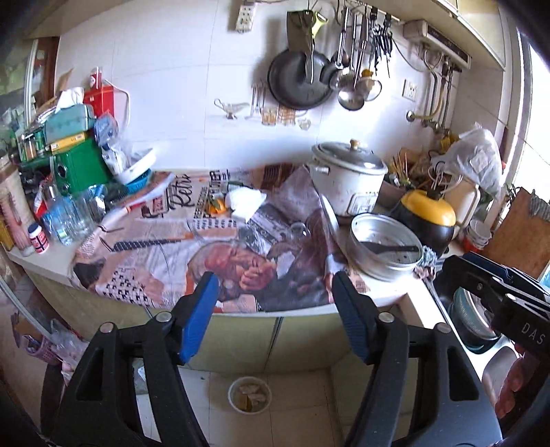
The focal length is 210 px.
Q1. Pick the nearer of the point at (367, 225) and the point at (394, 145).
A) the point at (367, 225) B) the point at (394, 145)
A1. A) the point at (367, 225)

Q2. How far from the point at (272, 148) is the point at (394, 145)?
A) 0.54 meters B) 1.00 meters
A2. A) 0.54 meters

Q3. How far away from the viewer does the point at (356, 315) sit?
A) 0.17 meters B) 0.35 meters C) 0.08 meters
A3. C) 0.08 meters

